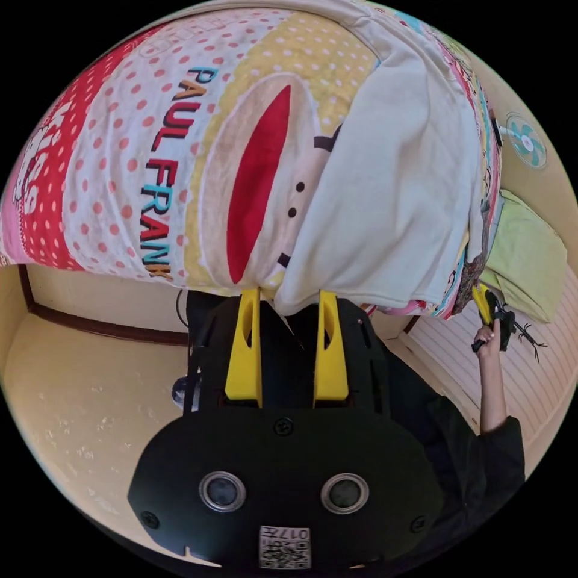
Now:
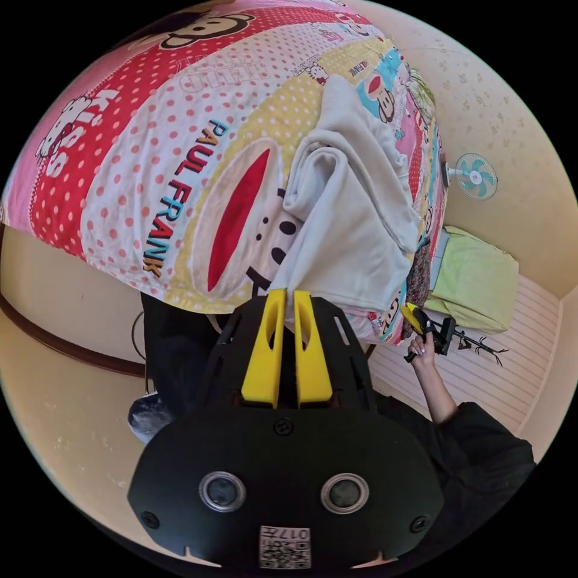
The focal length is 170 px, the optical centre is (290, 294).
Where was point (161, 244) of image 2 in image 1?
[158, 246]
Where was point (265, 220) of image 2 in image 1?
[300, 187]
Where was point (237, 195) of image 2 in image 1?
[251, 155]
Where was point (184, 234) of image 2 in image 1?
[185, 226]
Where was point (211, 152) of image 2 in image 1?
[198, 105]
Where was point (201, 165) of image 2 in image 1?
[186, 126]
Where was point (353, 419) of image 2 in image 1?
on the gripper
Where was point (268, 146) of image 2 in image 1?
[288, 81]
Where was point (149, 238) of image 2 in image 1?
[142, 242]
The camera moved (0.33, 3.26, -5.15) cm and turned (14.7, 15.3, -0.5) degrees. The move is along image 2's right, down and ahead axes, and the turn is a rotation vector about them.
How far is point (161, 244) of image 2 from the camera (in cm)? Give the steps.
Same point in image 1: (158, 246)
Lens distortion: too large to triangulate
Estimated depth: about 12.5 cm
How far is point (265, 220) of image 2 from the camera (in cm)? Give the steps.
Same point in image 1: (300, 187)
Lens distortion: too large to triangulate
Estimated depth: about 17.7 cm
